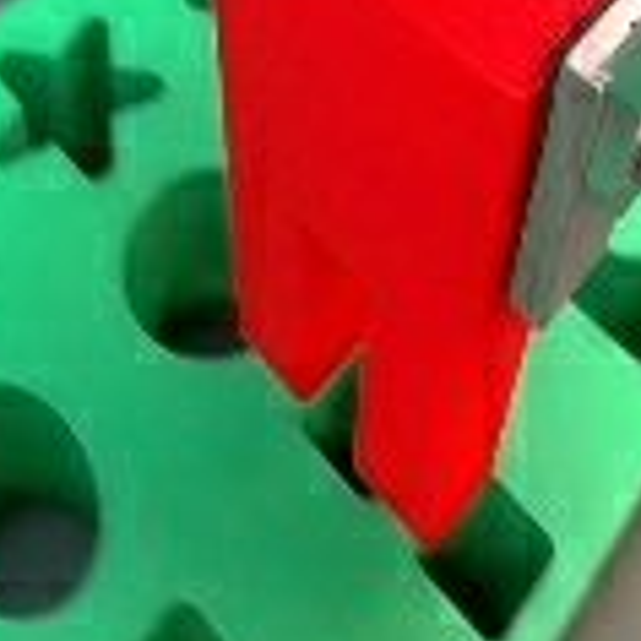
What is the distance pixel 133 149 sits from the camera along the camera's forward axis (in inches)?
10.22

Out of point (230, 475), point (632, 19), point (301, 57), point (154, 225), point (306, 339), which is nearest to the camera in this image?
point (632, 19)

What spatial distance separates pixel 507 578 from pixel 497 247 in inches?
4.95

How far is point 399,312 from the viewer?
5.99 inches

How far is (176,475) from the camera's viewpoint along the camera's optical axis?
21.3cm

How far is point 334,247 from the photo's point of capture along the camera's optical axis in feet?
0.520

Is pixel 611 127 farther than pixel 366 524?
No

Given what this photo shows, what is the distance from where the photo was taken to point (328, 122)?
141 mm

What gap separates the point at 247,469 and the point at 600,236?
0.112 meters

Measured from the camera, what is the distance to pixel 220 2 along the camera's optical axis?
14.9 centimetres

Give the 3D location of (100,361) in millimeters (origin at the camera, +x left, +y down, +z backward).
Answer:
(58, 8, -227)

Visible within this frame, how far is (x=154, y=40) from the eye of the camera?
28.1cm

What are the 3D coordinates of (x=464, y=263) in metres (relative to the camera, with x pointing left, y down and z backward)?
(-0.022, -0.007, -0.132)

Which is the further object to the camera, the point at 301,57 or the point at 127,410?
the point at 127,410

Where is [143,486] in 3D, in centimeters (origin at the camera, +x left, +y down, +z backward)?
(4.3, 3.0, -21.2)

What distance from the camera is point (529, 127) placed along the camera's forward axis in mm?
112

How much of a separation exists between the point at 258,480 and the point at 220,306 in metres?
0.091

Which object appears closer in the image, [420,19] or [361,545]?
[420,19]

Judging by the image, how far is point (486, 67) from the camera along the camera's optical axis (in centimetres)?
11.0

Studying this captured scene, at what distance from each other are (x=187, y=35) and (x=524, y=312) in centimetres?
18.3

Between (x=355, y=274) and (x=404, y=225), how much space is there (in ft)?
0.066

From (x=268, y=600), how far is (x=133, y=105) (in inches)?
5.53

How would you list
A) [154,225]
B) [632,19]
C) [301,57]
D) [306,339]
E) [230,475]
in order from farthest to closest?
[154,225] → [230,475] → [306,339] → [301,57] → [632,19]
